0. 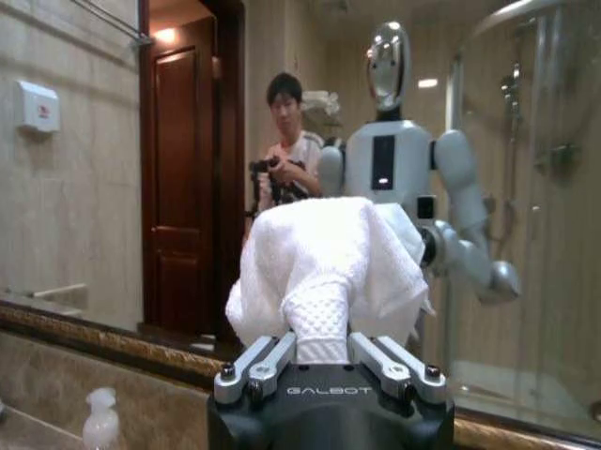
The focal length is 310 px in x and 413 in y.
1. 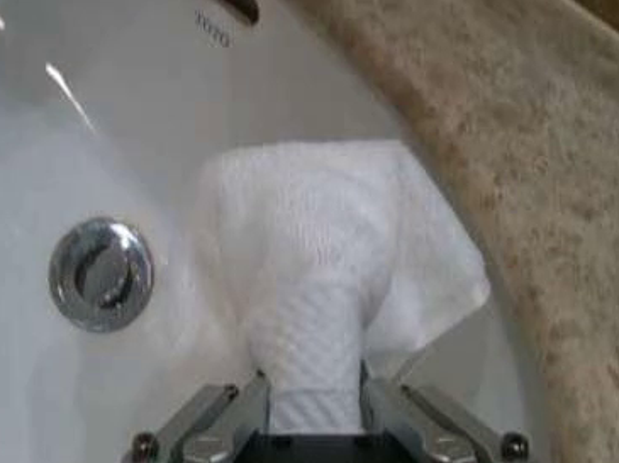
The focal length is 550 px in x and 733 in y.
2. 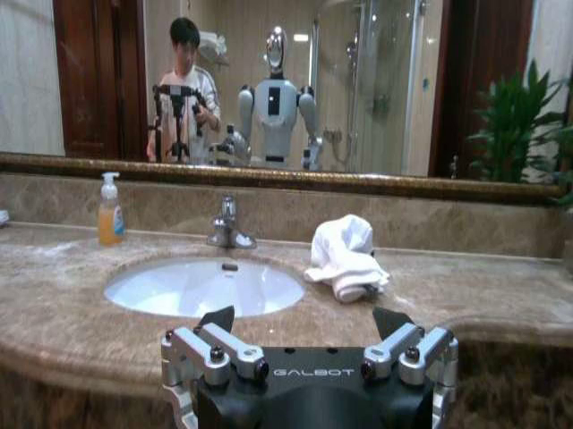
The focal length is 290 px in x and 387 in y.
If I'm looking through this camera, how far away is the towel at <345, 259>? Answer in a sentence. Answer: Looking through the camera, the towel at <345, 259> is about 24.3 inches away.
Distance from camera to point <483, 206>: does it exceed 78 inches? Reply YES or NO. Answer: NO
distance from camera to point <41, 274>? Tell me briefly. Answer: From the lens, point <41, 274> is about 24.5 inches away.
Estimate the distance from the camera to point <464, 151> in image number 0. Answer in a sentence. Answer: Relative to the camera, point <464, 151> in image number 0 sits at a depth of 34.4 inches.
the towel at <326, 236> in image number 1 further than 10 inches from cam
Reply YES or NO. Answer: NO
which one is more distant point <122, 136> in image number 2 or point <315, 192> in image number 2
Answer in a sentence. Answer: Checking point <122, 136> in image number 2 against point <315, 192> in image number 2, the farther from the camera turns out to be point <122, 136> in image number 2.
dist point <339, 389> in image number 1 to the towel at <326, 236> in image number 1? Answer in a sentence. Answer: The segment joining point <339, 389> in image number 1 and the towel at <326, 236> in image number 1 has a length of 1.6 inches.
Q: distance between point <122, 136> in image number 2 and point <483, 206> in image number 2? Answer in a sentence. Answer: Point <483, 206> in image number 2 lies at a distance from point <122, 136> in image number 2 of about 90.3 inches.
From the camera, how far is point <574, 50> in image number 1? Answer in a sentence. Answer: The range from the camera to point <574, 50> in image number 1 is 12.0 inches.
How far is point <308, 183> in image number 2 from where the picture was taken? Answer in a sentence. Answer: Point <308, 183> in image number 2 is at a depth of 35.7 inches.
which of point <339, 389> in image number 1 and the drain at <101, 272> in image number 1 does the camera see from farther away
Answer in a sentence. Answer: Between point <339, 389> in image number 1 and the drain at <101, 272> in image number 1, the more distant from the lens is the drain at <101, 272> in image number 1.
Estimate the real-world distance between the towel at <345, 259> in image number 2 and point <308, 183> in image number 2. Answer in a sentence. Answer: The direct distance between the towel at <345, 259> in image number 2 and point <308, 183> in image number 2 works out to 13.0 inches.
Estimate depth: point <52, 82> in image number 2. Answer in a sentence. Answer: The image puts point <52, 82> in image number 2 at a depth of 57.1 inches.
